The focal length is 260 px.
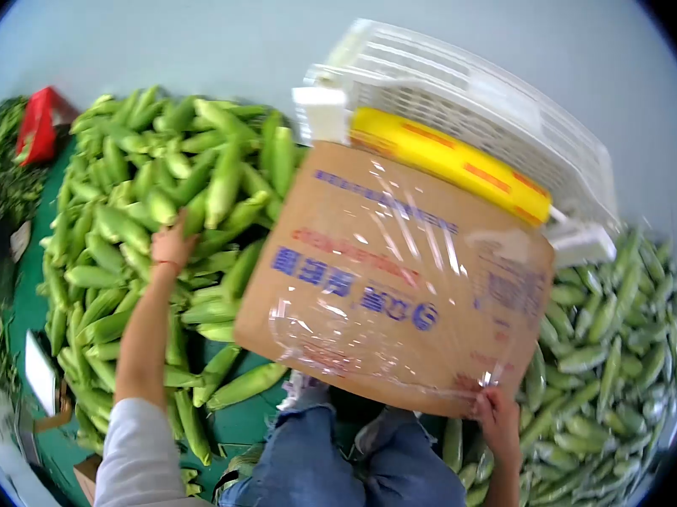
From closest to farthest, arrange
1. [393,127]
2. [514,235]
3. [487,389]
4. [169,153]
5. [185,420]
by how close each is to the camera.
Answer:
[487,389] < [514,235] < [393,127] < [185,420] < [169,153]

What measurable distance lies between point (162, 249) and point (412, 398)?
0.526 m

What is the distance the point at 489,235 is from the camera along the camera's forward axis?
0.373m

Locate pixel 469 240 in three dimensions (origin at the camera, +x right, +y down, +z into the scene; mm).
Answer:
(203, -20, 369)

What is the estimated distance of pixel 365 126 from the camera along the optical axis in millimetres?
422

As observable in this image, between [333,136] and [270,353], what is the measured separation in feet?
1.100

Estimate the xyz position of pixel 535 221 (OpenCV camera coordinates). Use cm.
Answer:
(37.9, -6.0, 39.3)

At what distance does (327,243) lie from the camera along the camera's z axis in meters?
0.361

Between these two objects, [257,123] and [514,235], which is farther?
[257,123]

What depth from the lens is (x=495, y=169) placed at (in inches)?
15.75

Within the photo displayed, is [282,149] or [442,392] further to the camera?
[282,149]

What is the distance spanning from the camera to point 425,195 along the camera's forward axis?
387 millimetres

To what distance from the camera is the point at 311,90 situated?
0.291 metres

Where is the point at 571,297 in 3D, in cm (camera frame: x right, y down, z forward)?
(71.3, 13.3, 54.7)

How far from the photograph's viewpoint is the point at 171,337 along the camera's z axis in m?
0.496

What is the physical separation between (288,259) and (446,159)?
1.021ft

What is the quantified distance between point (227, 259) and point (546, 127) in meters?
0.654

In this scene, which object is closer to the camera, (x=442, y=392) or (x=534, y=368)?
(x=442, y=392)

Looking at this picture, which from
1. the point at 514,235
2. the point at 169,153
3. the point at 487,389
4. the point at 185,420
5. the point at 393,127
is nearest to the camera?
the point at 487,389

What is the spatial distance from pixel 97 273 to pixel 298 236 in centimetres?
54.2

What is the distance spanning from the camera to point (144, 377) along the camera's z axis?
0.759 feet

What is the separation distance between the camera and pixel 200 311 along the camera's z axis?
0.541m

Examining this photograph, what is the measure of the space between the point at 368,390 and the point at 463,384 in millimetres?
150
